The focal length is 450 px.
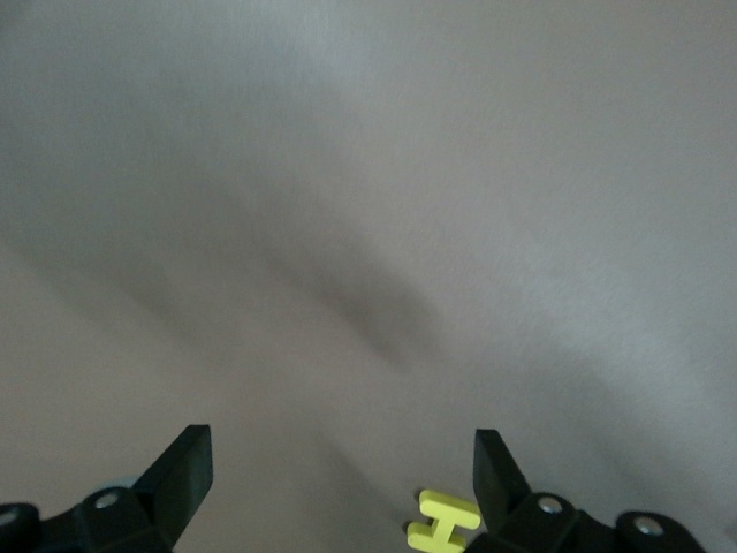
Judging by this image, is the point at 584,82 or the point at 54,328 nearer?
the point at 584,82

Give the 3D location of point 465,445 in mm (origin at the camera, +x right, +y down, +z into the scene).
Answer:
(48, 83, 226)

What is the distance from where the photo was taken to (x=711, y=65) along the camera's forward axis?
7.54 inches

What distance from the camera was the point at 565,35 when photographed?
192 millimetres

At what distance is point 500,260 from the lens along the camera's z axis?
210mm

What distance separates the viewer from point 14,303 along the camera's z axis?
22.6cm

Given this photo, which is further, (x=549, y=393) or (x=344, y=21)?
(x=549, y=393)

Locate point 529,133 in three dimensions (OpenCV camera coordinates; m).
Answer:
(0.071, -0.067, 0.200)

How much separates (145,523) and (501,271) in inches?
6.69

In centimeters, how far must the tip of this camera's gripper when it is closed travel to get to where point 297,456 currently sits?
7.8

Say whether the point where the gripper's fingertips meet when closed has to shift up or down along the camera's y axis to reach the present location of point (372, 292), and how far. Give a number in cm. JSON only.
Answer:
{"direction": "up", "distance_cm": 5.7}

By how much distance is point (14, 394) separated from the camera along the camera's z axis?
234 millimetres

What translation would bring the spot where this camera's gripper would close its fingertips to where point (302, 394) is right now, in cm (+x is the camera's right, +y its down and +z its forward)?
(-2.5, -0.5, 6.1)

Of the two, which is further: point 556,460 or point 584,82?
point 556,460

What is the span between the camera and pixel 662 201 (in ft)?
0.662

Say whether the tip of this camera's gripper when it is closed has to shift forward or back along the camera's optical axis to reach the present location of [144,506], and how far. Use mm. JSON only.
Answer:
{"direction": "back", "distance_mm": 54}

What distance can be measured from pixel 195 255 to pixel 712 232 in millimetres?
243

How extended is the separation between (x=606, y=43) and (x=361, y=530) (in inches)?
10.39

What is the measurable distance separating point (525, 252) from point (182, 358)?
17.7 cm

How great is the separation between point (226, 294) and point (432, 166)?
0.117 metres

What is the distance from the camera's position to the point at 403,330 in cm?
21.8

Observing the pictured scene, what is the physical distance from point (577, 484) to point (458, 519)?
0.208 ft

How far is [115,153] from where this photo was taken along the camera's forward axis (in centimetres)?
21.1

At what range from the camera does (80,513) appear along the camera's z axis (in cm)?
10.0

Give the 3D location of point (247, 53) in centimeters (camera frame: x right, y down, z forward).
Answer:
(-5.7, -10.3, 20.1)
